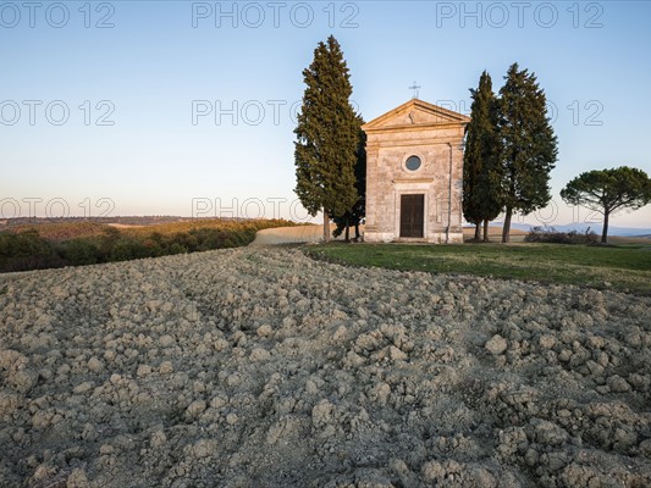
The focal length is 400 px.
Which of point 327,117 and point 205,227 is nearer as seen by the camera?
point 327,117

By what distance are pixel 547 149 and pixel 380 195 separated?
8.38 metres

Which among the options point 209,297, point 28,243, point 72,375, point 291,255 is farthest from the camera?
point 28,243

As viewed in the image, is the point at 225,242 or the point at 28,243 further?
the point at 225,242

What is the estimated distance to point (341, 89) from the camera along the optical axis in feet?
68.4

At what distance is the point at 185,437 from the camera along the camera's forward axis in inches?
106

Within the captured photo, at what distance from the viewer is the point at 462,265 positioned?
32.4ft

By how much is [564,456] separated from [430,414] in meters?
0.85

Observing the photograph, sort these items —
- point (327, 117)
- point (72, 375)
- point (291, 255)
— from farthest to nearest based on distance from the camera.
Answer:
point (327, 117) → point (291, 255) → point (72, 375)

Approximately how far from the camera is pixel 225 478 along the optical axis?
7.71 ft

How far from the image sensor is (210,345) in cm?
424

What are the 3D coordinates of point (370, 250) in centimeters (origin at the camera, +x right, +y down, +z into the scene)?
(166, 25, 1473)

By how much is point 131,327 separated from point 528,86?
21.4 metres

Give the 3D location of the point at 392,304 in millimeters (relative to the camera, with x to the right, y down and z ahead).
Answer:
(922, 836, 5498)

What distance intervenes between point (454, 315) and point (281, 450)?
317 cm

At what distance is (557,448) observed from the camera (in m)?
2.53

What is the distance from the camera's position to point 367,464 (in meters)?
2.40

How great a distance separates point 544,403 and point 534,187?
19.1 m

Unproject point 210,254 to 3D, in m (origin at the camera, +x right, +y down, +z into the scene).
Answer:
(-4.27, 0.39, 14.51)

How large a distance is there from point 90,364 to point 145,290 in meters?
3.16

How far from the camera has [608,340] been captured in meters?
3.96

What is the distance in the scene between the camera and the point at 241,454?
2544 mm

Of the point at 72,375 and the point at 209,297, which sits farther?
the point at 209,297
